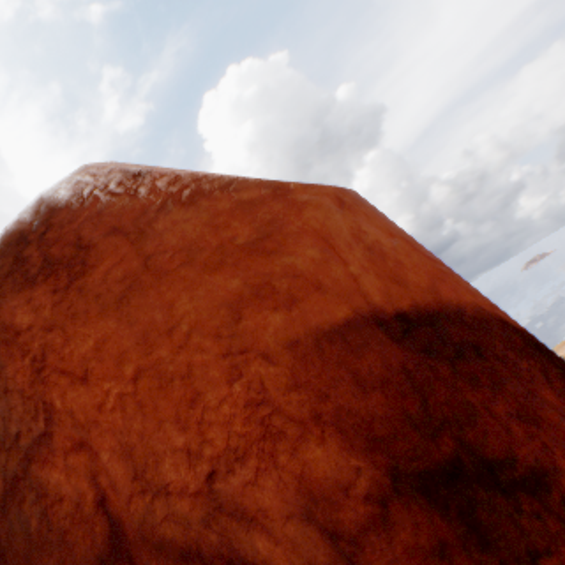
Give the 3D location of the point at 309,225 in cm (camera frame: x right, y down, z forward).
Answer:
(8, -18, 206)

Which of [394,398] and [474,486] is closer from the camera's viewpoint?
[474,486]

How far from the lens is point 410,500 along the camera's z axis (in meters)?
1.40

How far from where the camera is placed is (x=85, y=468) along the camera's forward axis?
1.83m

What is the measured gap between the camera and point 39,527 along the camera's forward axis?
6.14ft

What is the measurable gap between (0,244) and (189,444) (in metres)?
1.38

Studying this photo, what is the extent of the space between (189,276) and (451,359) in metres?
0.88

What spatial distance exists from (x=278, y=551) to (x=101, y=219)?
1.54 m

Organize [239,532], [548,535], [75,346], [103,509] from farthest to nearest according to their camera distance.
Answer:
[75,346] > [103,509] > [239,532] > [548,535]

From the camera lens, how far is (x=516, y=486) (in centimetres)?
142

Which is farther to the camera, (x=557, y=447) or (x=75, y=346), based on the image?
(x=75, y=346)

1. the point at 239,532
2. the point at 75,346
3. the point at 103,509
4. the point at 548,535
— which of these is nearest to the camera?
the point at 548,535

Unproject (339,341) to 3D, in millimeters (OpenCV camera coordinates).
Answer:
(158, 179, 1712)

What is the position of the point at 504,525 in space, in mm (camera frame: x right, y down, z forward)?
(507, 566, 1341)

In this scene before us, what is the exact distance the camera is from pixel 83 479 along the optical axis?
1825mm

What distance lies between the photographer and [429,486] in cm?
142

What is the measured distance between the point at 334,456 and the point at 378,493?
0.15 metres

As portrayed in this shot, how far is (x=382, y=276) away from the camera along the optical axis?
1933mm

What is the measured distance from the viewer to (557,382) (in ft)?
5.86

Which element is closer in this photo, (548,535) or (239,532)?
(548,535)

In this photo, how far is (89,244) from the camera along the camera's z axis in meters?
2.24

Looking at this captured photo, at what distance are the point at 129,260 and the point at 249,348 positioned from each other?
67cm

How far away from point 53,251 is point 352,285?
123cm
